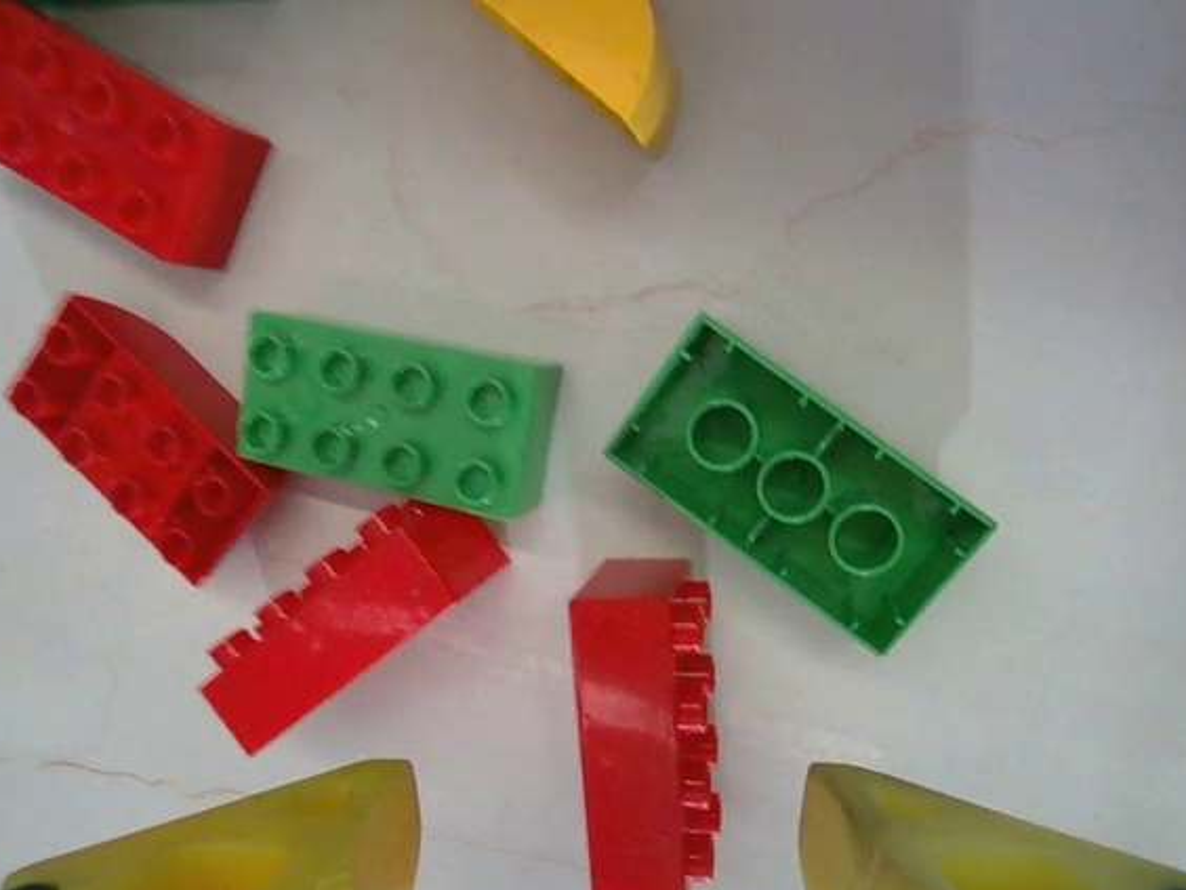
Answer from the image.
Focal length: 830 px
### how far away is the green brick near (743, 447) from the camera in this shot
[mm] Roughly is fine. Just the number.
152

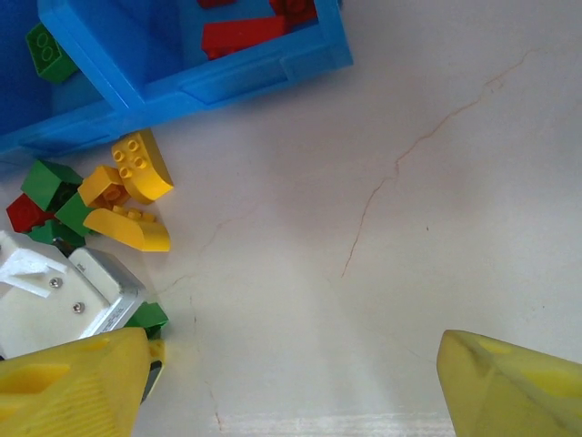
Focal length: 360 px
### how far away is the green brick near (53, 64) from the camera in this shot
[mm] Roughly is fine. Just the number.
320

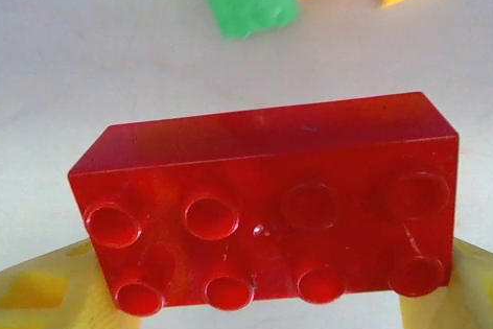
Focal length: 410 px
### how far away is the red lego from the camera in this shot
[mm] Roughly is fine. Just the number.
70

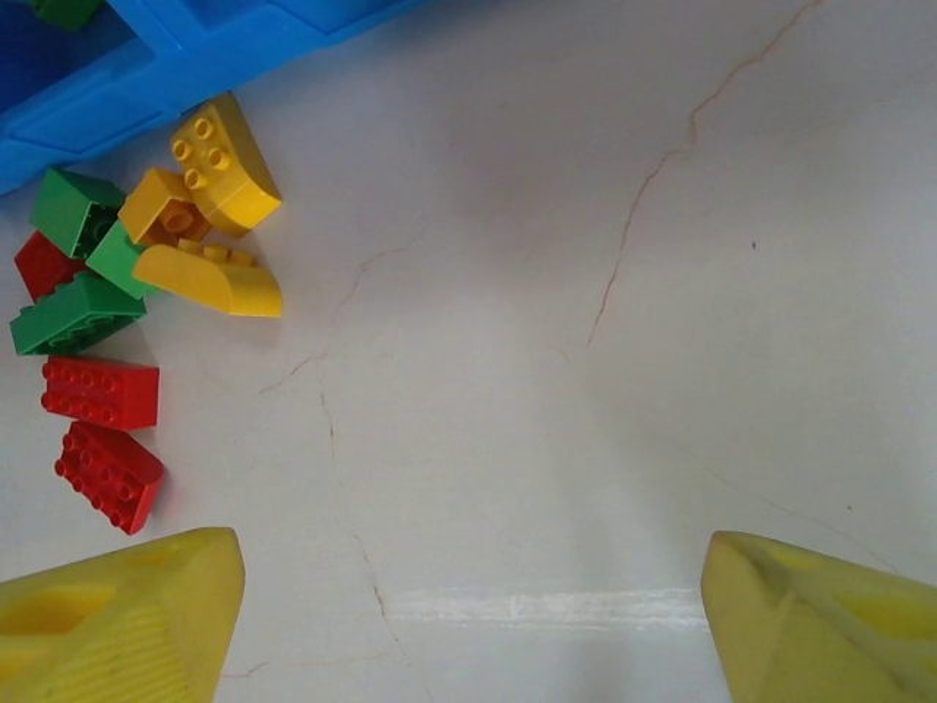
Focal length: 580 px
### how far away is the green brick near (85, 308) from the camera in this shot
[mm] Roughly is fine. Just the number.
276

